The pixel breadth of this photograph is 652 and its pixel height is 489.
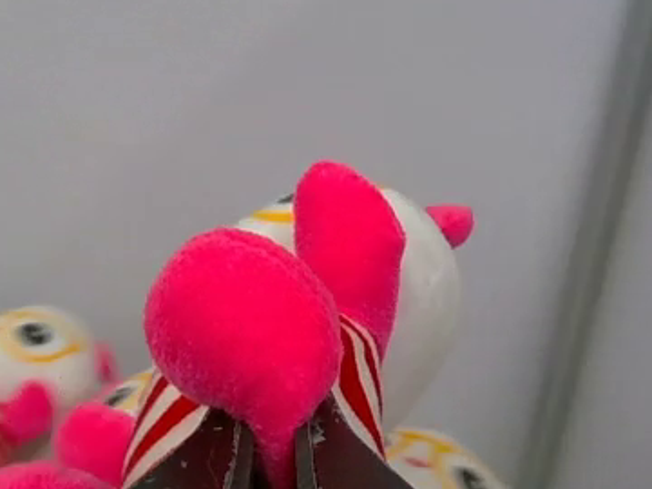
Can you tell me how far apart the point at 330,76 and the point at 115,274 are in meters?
0.271

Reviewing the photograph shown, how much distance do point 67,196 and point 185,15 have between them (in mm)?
192

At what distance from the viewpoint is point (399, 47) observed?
23.89 inches

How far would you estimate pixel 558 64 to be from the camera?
0.628 m

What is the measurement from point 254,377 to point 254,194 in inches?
21.66

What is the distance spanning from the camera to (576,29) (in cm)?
62.0

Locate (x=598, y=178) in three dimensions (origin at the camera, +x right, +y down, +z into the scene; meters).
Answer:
(0.255, -0.061, 0.678)

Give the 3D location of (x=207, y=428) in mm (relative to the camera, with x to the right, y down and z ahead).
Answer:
(-18, 28, 104)

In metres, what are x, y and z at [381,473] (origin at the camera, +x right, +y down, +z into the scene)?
(0.007, 0.029, 0.088)

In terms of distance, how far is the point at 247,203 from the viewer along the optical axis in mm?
652

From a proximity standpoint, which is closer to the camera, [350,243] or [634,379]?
[350,243]

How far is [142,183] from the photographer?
2.082 ft

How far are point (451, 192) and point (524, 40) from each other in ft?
0.474

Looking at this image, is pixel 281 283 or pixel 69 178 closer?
pixel 281 283

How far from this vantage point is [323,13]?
59.1 centimetres

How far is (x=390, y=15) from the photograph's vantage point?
0.596 m

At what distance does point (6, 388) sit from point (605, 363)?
571 millimetres

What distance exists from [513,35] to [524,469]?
1.587 ft

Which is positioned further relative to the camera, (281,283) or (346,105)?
(346,105)

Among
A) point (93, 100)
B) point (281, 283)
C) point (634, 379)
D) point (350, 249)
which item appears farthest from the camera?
point (634, 379)

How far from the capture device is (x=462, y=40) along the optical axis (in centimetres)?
61.0

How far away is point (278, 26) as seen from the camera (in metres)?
0.592

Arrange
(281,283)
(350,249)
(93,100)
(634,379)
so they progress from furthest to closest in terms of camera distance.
(634,379), (93,100), (350,249), (281,283)
